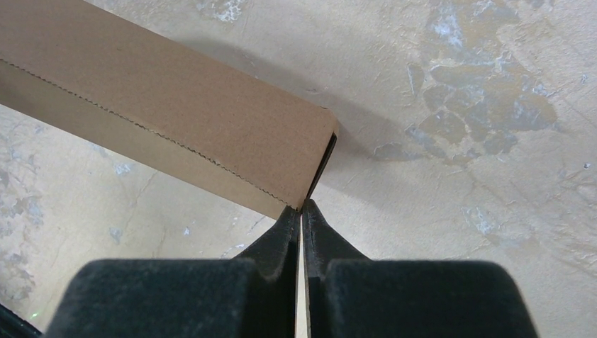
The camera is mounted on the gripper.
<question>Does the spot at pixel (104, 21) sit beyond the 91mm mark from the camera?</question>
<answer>yes</answer>
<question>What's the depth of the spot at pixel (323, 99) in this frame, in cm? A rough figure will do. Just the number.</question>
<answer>23</answer>
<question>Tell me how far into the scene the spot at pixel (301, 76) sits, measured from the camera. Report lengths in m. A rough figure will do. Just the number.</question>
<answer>0.23</answer>
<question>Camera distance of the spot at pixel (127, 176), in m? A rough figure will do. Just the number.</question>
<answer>0.29</answer>
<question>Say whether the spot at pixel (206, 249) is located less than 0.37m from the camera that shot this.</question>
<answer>yes</answer>
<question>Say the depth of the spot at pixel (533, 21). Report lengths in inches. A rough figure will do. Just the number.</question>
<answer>7</answer>
